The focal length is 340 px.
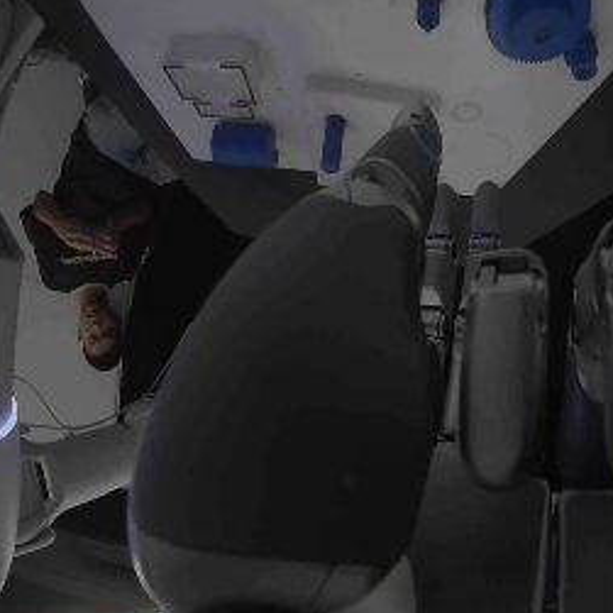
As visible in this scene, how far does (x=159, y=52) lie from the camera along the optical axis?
22.3 centimetres

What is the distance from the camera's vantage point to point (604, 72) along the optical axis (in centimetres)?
12.9

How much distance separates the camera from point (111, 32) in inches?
8.10

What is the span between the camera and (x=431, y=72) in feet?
0.62

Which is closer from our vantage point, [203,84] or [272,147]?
[203,84]

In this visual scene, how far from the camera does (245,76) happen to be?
211mm

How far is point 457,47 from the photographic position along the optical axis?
16.3 cm

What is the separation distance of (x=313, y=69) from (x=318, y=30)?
0.04 metres

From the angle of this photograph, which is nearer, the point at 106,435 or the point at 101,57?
the point at 101,57

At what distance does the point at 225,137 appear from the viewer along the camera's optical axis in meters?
0.29

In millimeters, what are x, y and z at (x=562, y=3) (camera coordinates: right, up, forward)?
(123, 119, 98)

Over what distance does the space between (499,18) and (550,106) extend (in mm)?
92

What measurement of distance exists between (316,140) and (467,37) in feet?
0.52

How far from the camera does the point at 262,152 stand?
0.973ft

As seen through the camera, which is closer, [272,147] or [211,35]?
[211,35]

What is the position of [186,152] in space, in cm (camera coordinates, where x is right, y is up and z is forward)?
(-16.0, 15.3, 39.8)

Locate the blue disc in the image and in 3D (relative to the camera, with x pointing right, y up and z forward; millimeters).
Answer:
(536, 10), at (109, 115, 105)

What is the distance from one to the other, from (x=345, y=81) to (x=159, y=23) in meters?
0.14
